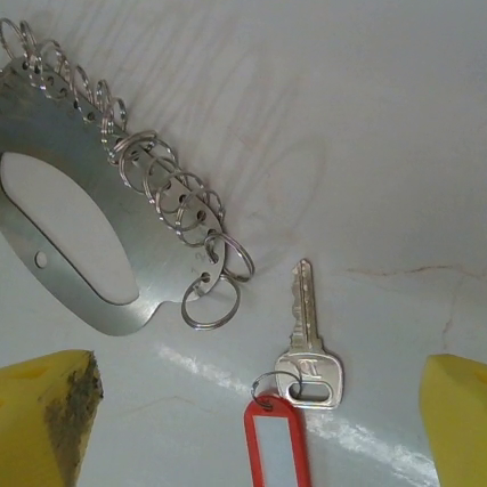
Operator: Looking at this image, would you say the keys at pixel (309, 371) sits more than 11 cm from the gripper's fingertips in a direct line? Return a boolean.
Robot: False
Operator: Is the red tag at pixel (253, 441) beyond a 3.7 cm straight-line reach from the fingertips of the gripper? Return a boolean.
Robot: True
